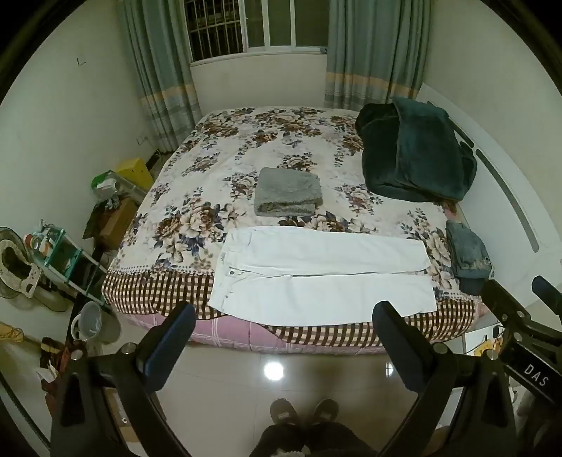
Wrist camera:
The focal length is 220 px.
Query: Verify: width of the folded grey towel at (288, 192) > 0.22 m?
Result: Yes.
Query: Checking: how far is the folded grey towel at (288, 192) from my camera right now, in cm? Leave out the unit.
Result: 93.1
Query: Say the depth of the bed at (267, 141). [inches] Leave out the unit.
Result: 52.1
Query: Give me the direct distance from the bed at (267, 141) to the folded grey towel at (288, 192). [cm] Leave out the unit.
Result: 60.4
